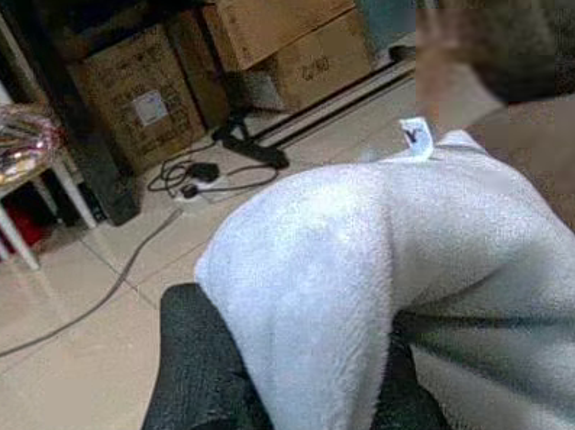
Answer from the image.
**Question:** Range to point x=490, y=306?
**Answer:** 0.091 meters

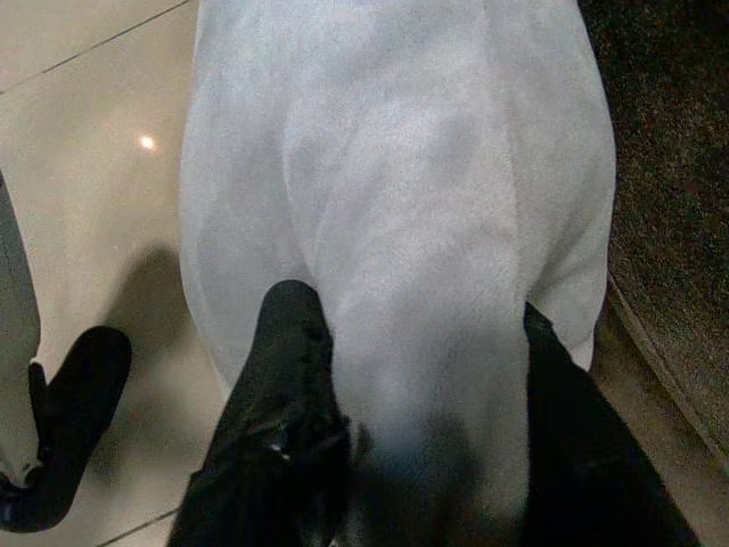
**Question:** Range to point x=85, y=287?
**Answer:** 0.594 meters

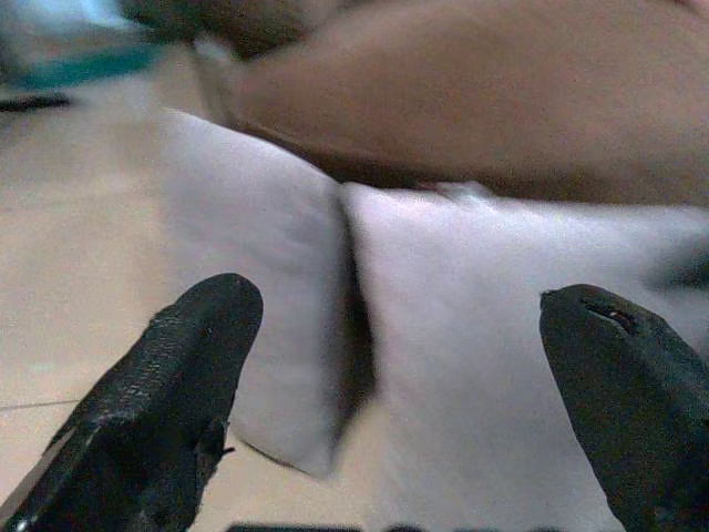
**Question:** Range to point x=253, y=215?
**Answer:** 0.379 meters

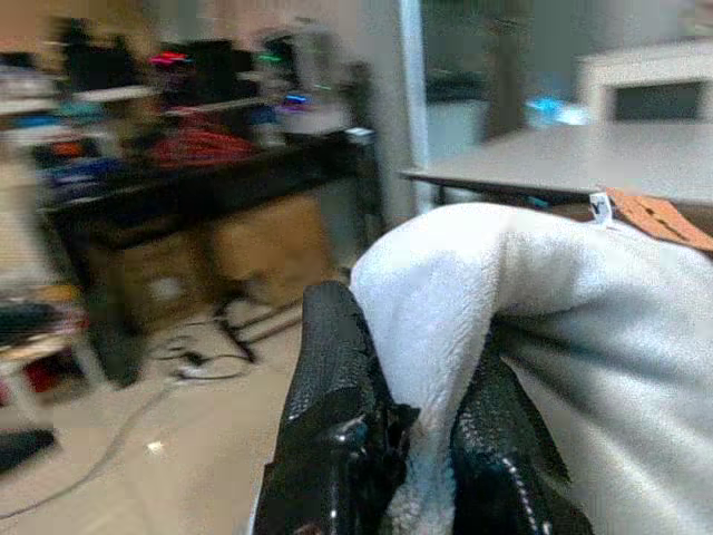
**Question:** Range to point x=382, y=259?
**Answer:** 0.075 meters

